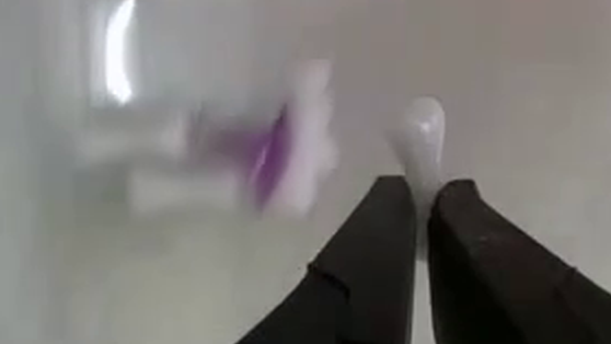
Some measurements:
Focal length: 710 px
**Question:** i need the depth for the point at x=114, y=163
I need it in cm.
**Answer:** Roughly 16.2 cm from the viewpoint.

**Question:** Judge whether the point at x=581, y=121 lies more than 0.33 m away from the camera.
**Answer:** No

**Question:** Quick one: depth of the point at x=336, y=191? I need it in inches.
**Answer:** Roughly 6.5 in from the viewpoint.

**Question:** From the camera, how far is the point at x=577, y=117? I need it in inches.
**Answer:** 6.5 in or so.

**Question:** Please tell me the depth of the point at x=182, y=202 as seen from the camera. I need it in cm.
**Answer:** The depth is 16.4 cm.

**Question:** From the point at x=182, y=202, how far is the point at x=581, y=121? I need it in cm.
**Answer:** It comes to 9.4 cm.

